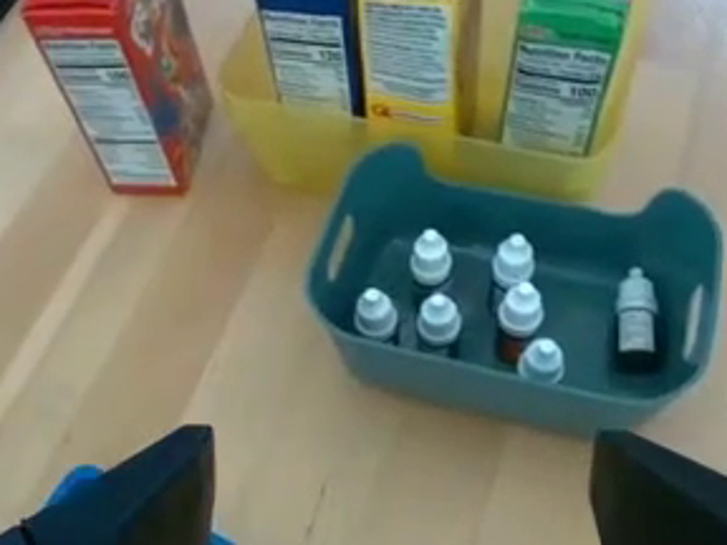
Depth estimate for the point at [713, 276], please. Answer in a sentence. The distance from the camera to the point at [713, 276] comes out to 12.7 in.
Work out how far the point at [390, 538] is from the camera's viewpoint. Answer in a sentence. The depth of the point at [390, 538] is 12.9 in.
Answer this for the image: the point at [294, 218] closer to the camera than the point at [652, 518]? No
